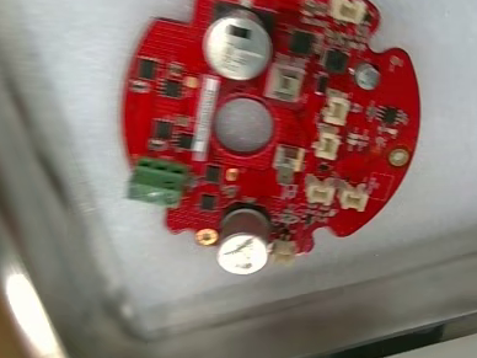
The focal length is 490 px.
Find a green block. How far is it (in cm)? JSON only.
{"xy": [161, 182], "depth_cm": 14.8}
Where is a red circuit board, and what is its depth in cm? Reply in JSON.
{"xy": [376, 139], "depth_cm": 14.9}
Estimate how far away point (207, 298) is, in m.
0.18
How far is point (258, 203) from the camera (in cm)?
15.9
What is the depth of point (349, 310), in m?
0.18
